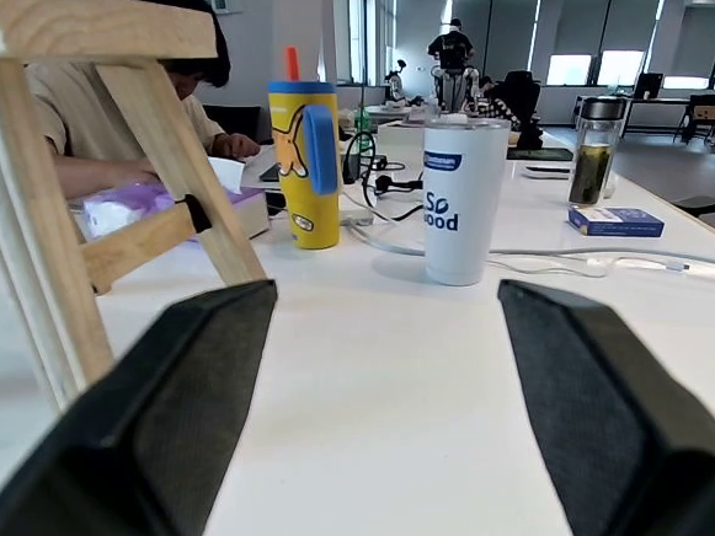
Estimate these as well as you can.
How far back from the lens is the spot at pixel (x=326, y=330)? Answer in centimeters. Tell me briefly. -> Seen from the camera, the spot at pixel (x=326, y=330) lies at a depth of 34.0 cm.
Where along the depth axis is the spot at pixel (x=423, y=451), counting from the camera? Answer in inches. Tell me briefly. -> The spot at pixel (x=423, y=451) lies at roughly 8.6 in from the camera.
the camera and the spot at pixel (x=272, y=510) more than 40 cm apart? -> no
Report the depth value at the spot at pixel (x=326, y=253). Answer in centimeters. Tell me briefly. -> The estimated depth of the spot at pixel (x=326, y=253) from the camera is 50.5 cm.
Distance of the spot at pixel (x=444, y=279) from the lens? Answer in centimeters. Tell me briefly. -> The spot at pixel (x=444, y=279) appears at a camera distance of 41.2 cm.
